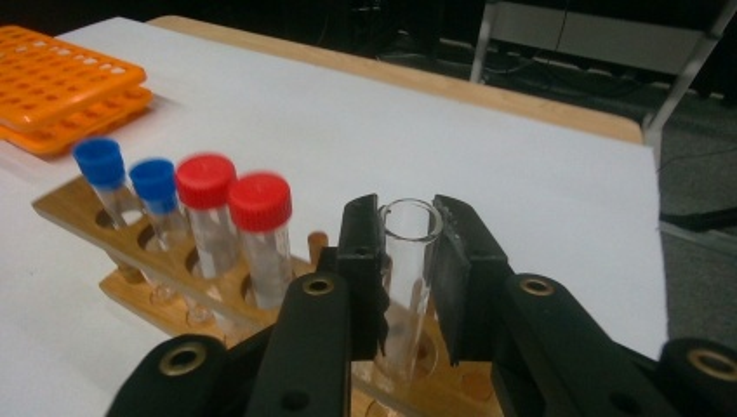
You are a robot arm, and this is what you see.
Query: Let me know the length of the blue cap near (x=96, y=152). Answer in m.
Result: 0.021
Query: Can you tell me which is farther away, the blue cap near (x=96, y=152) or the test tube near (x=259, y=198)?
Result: blue cap
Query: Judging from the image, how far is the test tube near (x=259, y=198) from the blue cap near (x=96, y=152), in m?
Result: 0.084
